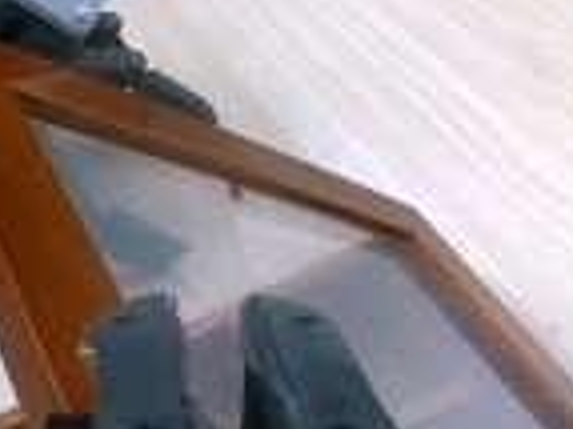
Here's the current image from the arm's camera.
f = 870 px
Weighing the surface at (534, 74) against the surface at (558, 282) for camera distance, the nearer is the surface at (558, 282).
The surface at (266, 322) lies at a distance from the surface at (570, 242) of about 30.1 cm.
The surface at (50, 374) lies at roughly 13.4 cm from the camera.
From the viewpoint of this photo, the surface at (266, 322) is 10.3 cm away.
